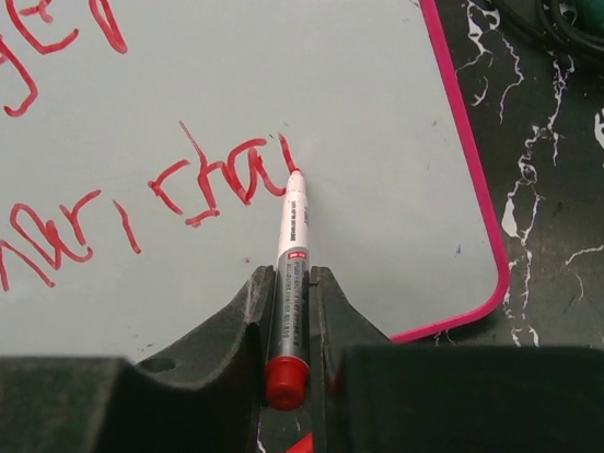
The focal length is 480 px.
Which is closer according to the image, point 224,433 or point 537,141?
point 224,433

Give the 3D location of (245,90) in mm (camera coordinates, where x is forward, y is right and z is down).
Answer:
(212, -25, -61)

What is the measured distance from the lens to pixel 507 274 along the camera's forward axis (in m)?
0.24

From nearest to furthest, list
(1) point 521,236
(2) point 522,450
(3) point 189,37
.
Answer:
(2) point 522,450 < (3) point 189,37 < (1) point 521,236

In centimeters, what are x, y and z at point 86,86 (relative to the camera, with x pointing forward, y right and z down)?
(21.7, -9.8, -6.3)

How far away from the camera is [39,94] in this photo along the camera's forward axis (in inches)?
8.65

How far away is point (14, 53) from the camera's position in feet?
0.70

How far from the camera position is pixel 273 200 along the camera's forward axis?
23.1cm

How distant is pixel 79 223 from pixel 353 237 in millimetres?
140

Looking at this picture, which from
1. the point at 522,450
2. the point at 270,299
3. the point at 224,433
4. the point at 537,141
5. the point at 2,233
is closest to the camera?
the point at 522,450

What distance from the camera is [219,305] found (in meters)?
0.26

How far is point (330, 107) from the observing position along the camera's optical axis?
0.21m

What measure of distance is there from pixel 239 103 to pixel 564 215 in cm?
20.2

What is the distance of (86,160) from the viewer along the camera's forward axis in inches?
9.09

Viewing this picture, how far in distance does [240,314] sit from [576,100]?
0.30 m

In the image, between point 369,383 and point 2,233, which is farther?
point 2,233

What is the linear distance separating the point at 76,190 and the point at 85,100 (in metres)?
0.05

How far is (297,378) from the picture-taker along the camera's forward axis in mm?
102

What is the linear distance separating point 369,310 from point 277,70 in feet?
0.42

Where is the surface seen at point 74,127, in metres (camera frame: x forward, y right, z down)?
(0.225, -0.107, -0.047)

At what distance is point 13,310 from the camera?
268 millimetres

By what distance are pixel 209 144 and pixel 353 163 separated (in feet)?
0.22

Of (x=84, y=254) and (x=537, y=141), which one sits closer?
(x=84, y=254)
